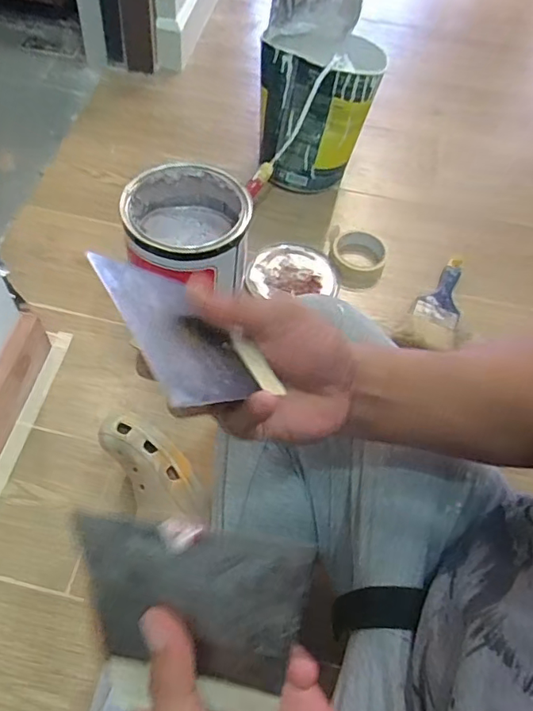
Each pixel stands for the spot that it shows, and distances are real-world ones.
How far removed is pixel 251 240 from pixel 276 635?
790mm

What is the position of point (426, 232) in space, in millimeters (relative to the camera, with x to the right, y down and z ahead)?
(276, -206, 986)

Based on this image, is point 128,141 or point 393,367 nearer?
point 393,367

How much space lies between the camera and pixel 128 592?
217mm

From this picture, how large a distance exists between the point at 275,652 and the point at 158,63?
1.286 meters

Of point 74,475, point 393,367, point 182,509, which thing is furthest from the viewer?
point 74,475

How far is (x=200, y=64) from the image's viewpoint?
4.006ft

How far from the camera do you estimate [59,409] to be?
0.698m

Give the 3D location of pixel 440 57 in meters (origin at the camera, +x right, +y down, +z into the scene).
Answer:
(0.373, -0.639, 1.292)

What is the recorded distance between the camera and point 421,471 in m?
0.453

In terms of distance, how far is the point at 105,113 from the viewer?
1.077m

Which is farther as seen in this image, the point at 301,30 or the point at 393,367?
the point at 301,30

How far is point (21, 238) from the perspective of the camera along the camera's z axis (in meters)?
0.872

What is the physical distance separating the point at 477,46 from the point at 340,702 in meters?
1.439

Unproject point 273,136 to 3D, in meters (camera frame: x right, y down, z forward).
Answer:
(0.005, -0.363, 0.949)

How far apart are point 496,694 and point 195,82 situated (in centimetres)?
121.1

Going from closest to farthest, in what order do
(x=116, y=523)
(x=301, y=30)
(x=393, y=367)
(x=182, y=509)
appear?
(x=116, y=523) → (x=393, y=367) → (x=182, y=509) → (x=301, y=30)

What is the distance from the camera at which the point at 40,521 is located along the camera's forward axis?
604mm

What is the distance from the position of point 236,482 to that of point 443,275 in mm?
590

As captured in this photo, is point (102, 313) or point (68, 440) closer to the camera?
point (68, 440)

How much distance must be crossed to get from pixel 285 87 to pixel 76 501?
2.392 feet

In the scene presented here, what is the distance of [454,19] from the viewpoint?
1.401m

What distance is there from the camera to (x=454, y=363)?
40.4 centimetres
